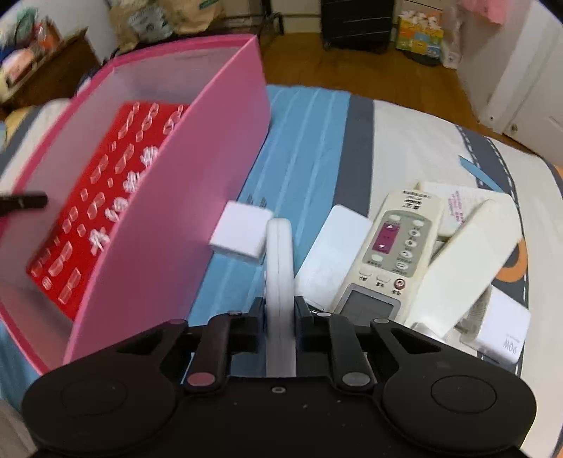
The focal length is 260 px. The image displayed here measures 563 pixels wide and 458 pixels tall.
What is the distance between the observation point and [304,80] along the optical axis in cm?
96.0

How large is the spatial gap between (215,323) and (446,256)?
0.595 feet

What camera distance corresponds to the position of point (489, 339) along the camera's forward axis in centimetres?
13.9

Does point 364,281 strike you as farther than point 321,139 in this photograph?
No

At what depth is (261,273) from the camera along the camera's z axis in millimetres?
196

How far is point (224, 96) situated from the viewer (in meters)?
0.17

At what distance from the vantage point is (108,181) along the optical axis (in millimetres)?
242

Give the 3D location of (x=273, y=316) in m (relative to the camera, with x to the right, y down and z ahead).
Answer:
(-0.001, 0.036, 0.130)

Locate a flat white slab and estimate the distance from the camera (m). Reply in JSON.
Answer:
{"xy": [334, 257], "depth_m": 0.187}

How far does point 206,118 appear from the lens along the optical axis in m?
0.15

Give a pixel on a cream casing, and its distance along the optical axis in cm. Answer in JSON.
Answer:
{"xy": [465, 268], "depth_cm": 16.9}

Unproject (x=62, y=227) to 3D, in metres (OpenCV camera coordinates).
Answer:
(-0.245, -0.021, 0.225)

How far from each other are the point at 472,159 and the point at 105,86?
1.490 feet

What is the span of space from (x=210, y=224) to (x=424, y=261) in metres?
0.16

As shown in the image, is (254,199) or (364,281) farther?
(254,199)

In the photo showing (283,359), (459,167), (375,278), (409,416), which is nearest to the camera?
(409,416)

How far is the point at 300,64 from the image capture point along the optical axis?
39.90 inches

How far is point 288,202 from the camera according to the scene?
21.8cm

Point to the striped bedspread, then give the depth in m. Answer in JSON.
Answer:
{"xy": [317, 141], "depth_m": 0.247}

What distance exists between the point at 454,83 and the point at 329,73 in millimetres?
693
